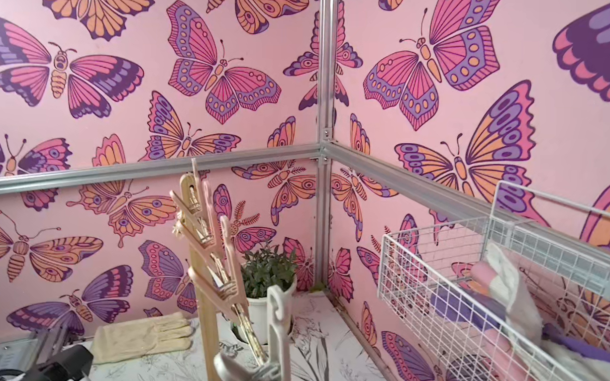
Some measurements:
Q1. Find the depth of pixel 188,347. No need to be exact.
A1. ~0.75 metres.

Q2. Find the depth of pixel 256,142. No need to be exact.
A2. ~0.86 metres.

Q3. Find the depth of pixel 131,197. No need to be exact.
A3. ~0.77 metres.

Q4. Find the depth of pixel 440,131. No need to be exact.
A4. ~0.57 metres.

